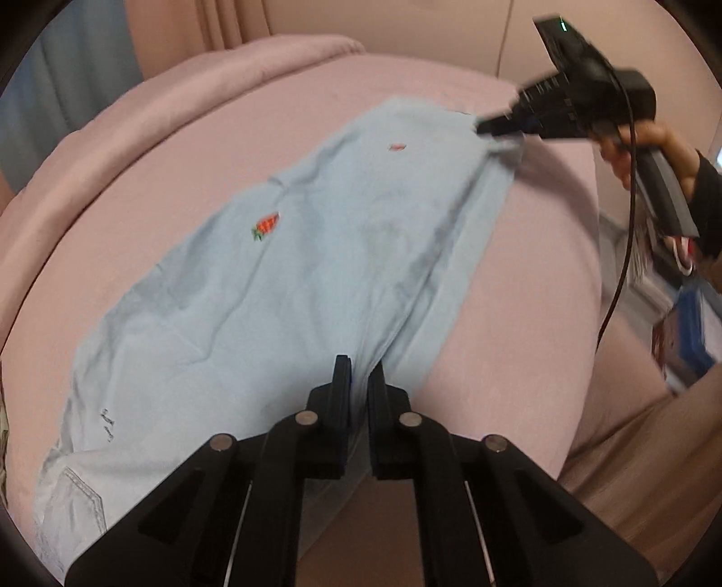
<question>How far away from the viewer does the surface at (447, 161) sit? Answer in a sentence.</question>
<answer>The surface at (447, 161) has a depth from the camera of 206mm.</answer>
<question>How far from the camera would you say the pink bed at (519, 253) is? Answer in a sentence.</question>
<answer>From the viewpoint of this photo, the pink bed at (519, 253) is 166mm away.</answer>
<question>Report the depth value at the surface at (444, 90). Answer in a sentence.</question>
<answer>The distance from the camera to the surface at (444, 90) is 343mm.</answer>
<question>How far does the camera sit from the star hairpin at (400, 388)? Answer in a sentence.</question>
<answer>I can't find the star hairpin in this picture.</answer>
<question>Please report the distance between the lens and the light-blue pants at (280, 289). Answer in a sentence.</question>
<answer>Measured from the camera, the light-blue pants at (280, 289) is 154mm away.</answer>
